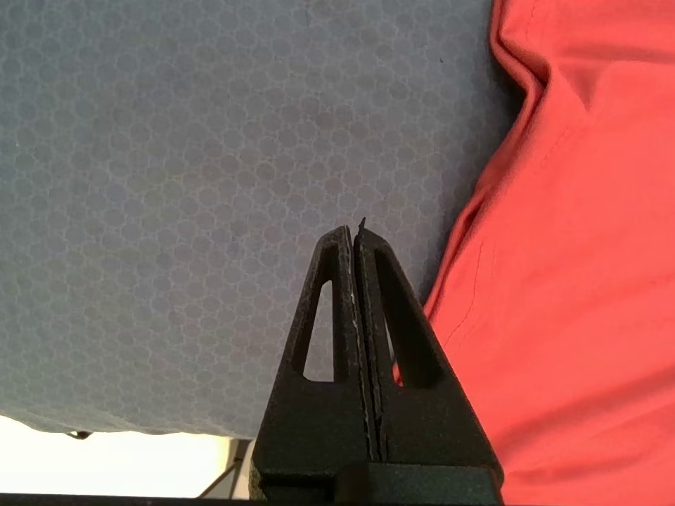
<question>does the camera sit more than 9.1 cm from pixel <376, 87>
1) No 2) Yes</question>
<answer>2)</answer>
<question>Range to pixel <349, 165>?
1) 17.9 cm 2) 49.3 cm 3) 29.7 cm 4) 10.7 cm</question>
<answer>1)</answer>
<question>What's the range from the camera to pixel <637, 285>?
1) 23.1 cm 2) 12.9 cm</question>
<answer>1)</answer>
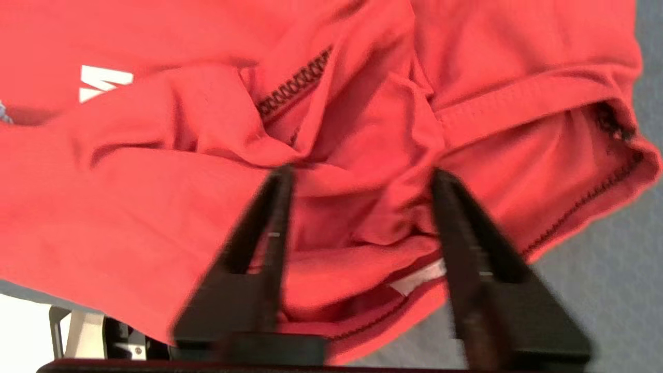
<question>does the camera sit more than 20 cm from pixel <217, 223>
1) No 2) Yes</question>
<answer>1)</answer>
<question>Range to pixel <225, 70>?
1) 6.9 cm 2) 11.9 cm</question>
<answer>2)</answer>
<question>What's the range from the camera to pixel <199, 109>?
1) 12.2 cm 2) 6.9 cm</question>
<answer>1)</answer>
